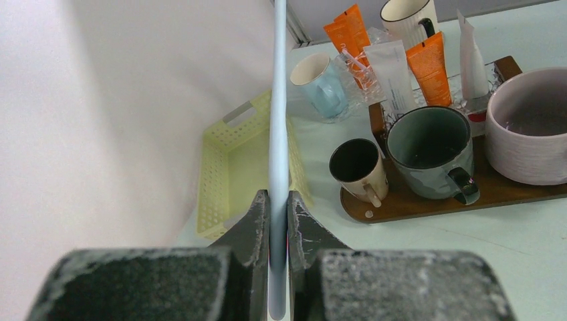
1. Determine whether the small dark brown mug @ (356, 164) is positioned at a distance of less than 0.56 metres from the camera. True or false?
true
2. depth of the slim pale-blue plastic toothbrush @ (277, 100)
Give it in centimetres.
13.8 centimetres
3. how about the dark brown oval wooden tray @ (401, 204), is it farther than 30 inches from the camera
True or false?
false
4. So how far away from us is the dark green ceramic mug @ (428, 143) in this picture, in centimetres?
38.2 centimetres
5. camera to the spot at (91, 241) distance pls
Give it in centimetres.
55.6 centimetres
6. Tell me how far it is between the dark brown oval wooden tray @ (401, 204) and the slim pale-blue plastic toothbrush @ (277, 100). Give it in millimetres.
314 millimetres
